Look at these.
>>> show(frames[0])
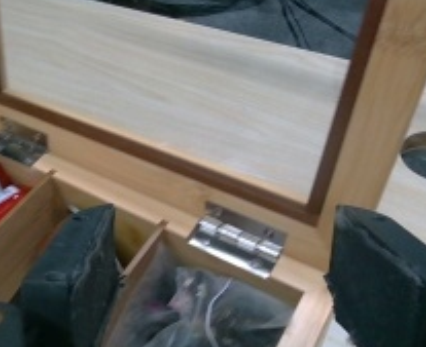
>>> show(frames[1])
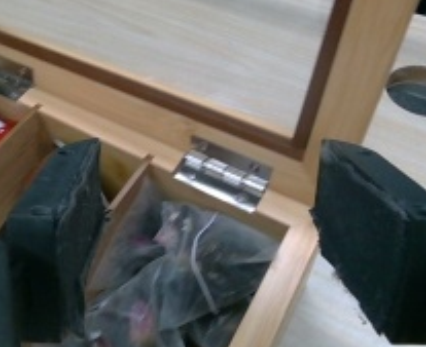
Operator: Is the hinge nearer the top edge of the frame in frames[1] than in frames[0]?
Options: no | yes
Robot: yes
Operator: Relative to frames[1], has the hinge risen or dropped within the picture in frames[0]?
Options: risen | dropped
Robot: dropped
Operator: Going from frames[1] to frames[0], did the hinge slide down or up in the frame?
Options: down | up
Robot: down
